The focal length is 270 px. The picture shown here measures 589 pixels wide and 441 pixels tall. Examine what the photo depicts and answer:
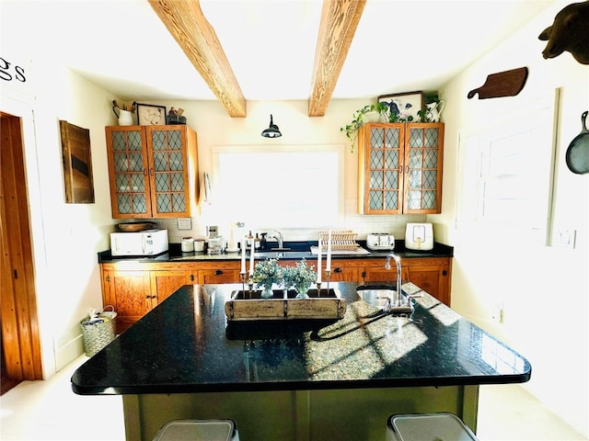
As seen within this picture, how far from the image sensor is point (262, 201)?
348 cm

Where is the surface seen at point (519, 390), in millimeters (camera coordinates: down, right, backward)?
(1312, 1739, -2092)

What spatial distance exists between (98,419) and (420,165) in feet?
12.0

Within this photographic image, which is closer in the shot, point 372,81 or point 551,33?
point 551,33

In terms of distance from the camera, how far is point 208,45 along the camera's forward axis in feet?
5.95

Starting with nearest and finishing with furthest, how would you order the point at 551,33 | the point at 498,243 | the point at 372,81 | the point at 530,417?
1. the point at 551,33
2. the point at 530,417
3. the point at 498,243
4. the point at 372,81

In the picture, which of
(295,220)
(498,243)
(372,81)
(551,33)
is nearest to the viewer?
(551,33)

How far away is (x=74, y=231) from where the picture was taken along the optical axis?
102 inches

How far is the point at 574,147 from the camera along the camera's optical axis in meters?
1.66

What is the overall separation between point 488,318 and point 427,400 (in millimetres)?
1619

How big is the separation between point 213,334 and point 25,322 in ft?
6.88

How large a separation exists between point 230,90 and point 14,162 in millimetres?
1824

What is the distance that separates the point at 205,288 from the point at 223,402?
884mm

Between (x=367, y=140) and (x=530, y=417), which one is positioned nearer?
(x=530, y=417)

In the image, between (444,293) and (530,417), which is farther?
(444,293)

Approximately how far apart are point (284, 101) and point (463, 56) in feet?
6.08

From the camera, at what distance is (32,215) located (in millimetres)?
2184

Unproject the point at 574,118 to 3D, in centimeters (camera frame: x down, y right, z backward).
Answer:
(-63, 173, -167)

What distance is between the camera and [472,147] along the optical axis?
2645 millimetres

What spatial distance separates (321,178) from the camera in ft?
11.3

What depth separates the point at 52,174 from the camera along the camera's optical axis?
237 centimetres

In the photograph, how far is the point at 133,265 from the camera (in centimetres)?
289

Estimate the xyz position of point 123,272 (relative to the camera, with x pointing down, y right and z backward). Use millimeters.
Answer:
(559, -1836, -2910)
